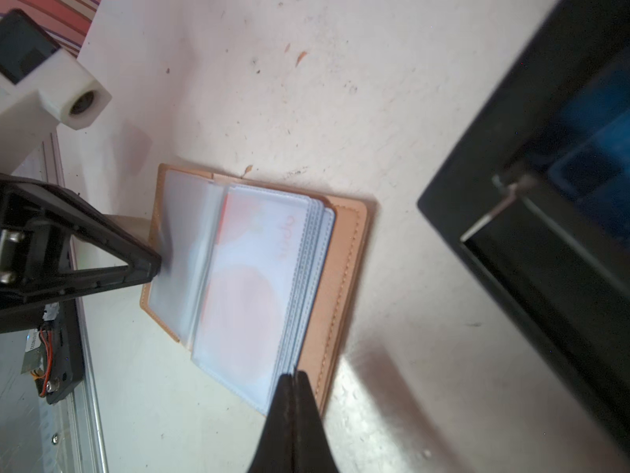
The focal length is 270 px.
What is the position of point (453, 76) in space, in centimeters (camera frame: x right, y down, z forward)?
(5.1, -5.6, 10.3)

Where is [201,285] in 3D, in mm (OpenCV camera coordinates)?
(-67, 27, 152)

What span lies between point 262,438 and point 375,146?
0.342 ft

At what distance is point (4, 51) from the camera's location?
0.122 metres

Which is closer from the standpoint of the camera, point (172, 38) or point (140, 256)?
point (140, 256)

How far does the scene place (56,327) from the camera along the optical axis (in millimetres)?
248

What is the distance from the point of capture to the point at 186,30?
0.193 m

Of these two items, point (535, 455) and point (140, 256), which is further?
point (140, 256)

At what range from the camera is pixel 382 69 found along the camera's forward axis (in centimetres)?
11.6

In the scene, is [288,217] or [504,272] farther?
[288,217]

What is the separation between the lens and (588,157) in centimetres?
7.4

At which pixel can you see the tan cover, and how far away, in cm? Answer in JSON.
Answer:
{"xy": [348, 262], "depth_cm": 11.4}

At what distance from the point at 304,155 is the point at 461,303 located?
90 millimetres

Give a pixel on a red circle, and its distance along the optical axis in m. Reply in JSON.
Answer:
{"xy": [246, 302], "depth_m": 0.133}

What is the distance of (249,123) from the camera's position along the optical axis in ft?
0.501

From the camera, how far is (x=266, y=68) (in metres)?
0.150

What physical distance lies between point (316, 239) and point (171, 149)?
14.4 cm

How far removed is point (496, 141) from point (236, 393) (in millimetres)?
142

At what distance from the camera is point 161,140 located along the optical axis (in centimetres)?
19.8
